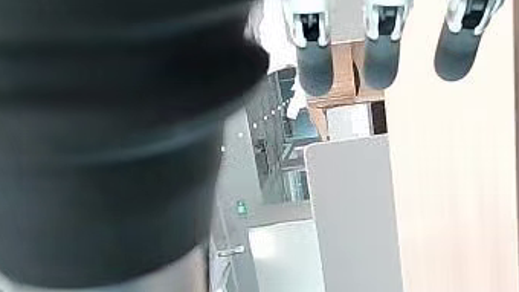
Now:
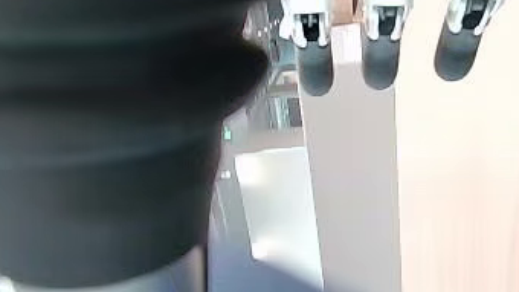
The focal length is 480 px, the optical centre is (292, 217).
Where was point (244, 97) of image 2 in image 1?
on the gripper
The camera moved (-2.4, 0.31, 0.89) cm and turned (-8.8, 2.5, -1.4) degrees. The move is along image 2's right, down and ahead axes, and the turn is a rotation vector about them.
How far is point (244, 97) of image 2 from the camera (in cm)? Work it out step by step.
In image 1: it moves with the camera, so can't triangulate
Estimated depth ≈ 6.4 cm
